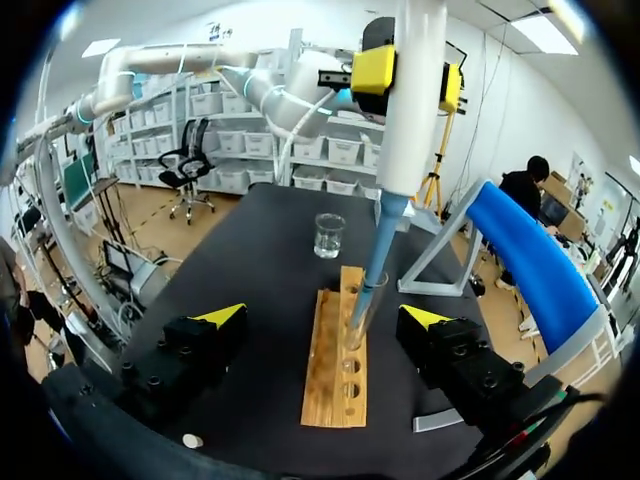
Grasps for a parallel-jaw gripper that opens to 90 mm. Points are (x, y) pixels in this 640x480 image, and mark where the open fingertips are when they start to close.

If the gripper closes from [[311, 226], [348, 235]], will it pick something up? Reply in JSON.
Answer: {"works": true}

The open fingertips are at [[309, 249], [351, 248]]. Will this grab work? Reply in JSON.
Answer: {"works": false, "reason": "misses"}

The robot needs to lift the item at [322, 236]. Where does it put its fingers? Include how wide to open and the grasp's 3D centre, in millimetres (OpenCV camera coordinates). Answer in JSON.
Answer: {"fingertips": [[309, 230], [347, 236]], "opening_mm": 84, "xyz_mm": [10, 0, 462]}

